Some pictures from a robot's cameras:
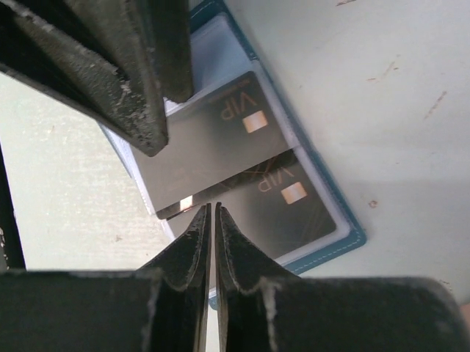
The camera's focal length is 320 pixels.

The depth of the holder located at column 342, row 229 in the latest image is 0.17m.
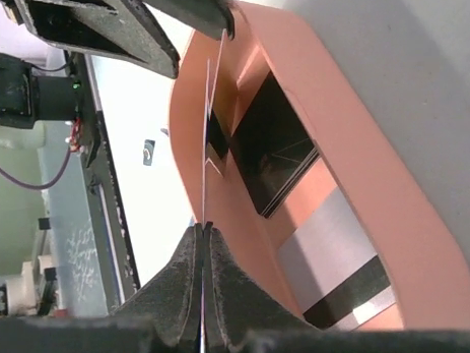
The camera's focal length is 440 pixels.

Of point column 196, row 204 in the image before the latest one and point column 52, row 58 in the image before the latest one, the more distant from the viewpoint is point column 196, row 204 in the image before the latest one.
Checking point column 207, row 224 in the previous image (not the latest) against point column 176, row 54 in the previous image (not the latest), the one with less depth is point column 207, row 224 in the previous image (not the latest).
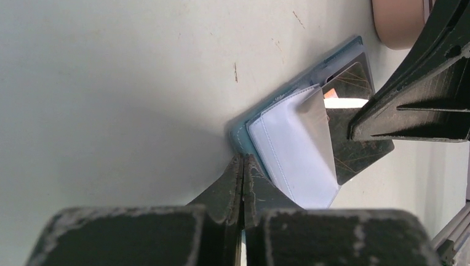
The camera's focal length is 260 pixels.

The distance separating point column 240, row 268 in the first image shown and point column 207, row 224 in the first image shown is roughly 0.04m.
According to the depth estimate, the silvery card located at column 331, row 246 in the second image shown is 0.20m from the camera.
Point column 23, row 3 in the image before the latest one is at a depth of 0.20m.
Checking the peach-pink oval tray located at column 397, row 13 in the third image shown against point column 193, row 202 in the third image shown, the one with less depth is point column 193, row 202 in the third image shown.
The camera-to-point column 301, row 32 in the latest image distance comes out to 0.18m.
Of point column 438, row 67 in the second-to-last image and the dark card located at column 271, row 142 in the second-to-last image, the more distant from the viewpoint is the dark card located at column 271, row 142 in the second-to-last image.
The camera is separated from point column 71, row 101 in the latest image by 0.10m.
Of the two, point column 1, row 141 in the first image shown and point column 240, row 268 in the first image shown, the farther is point column 1, row 141 in the first image shown.
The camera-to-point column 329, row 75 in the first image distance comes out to 0.17m.
